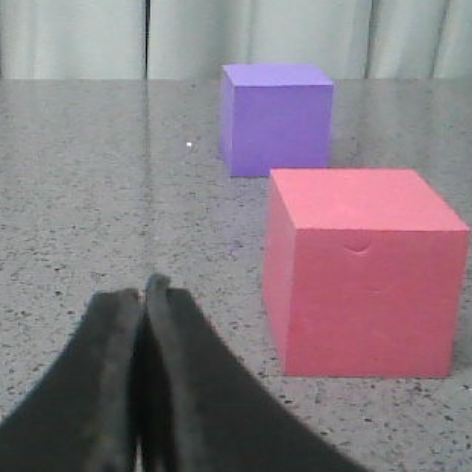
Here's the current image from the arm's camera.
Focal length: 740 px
I need the width of the pink-red cube at 366,245.
A) 35 millimetres B) 16 millimetres C) 76 millimetres D) 165 millimetres
C)
